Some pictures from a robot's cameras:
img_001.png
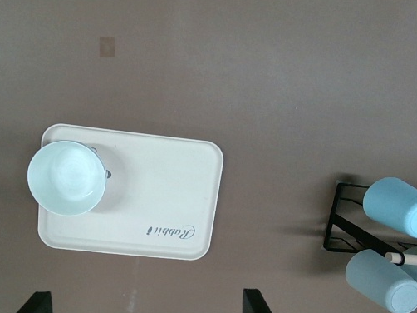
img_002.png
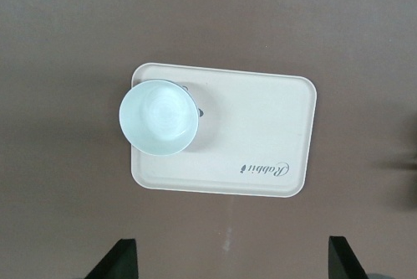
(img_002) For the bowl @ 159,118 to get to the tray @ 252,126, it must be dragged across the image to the right.
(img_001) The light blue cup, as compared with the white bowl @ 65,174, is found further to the right in the image.
